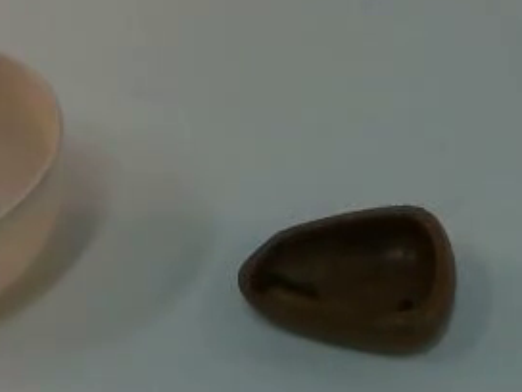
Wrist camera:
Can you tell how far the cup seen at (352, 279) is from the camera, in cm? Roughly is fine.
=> roughly 52 centimetres
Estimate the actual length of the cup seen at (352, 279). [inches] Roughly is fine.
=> roughly 4 inches
